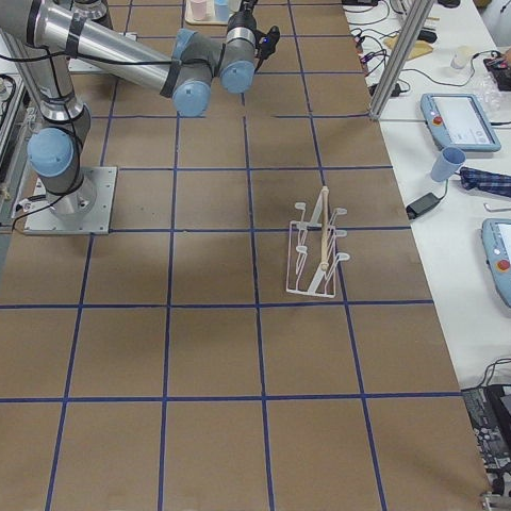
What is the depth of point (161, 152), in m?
1.341
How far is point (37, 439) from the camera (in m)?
0.903
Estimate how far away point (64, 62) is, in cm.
96.0
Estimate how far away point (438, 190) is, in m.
1.341
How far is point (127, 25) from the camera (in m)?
1.704
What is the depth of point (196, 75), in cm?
81.7
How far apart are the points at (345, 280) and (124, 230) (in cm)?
65.8
